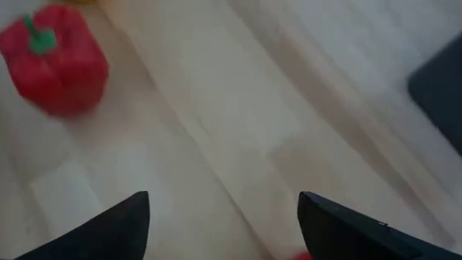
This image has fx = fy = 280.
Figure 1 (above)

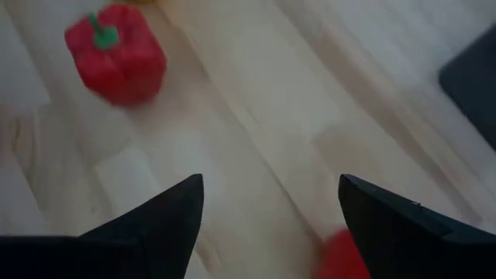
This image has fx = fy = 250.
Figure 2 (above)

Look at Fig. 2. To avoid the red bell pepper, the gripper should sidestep right.
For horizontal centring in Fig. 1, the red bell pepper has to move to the right.
